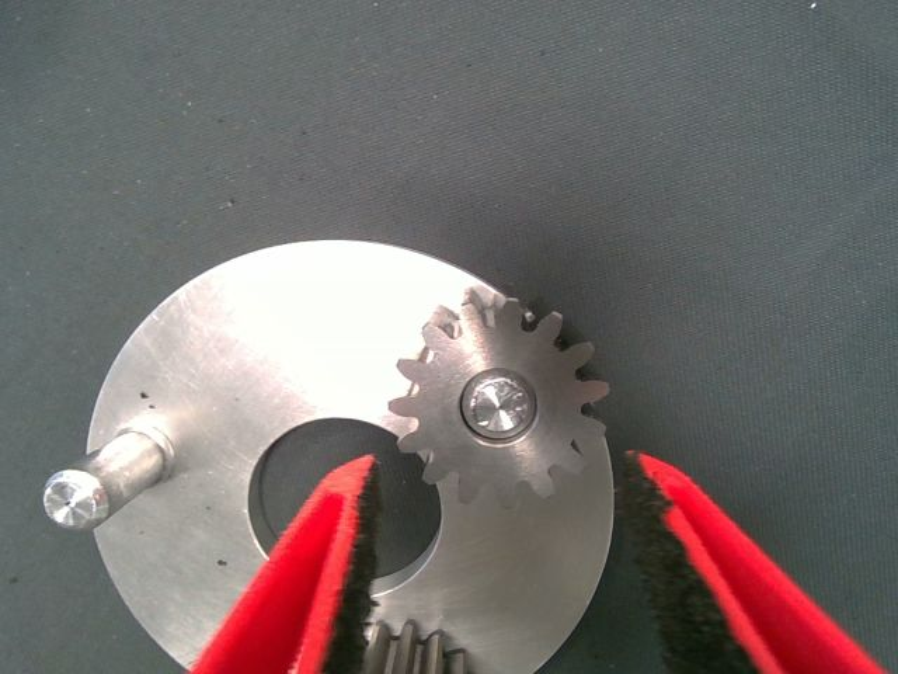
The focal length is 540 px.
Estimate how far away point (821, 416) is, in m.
0.139
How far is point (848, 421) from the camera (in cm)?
13.9
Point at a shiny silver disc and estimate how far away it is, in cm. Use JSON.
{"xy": [288, 337], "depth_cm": 13.4}
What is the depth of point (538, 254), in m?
0.134
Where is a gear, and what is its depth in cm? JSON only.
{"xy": [497, 399], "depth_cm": 10.7}
